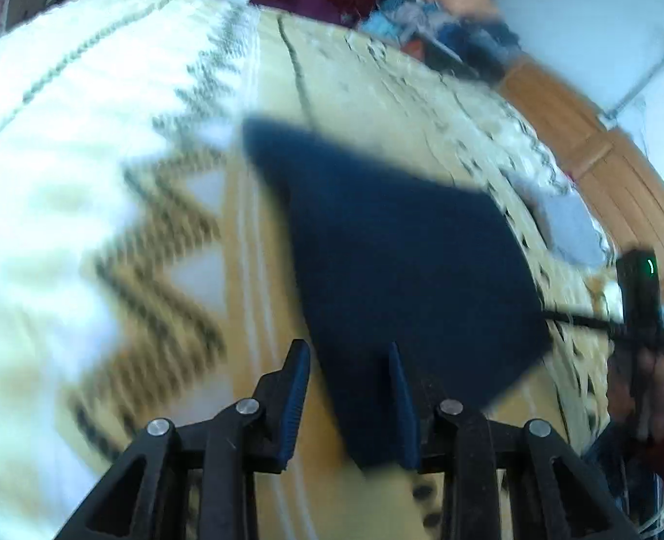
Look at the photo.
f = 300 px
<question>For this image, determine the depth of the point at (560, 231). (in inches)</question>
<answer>It's about 22.5 inches away.</answer>
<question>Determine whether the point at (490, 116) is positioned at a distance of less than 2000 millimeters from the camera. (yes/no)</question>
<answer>yes</answer>
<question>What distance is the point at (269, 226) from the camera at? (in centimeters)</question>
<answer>Roughly 17.6 centimeters.</answer>
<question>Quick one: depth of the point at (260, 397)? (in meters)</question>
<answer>About 0.085 meters from the camera.</answer>
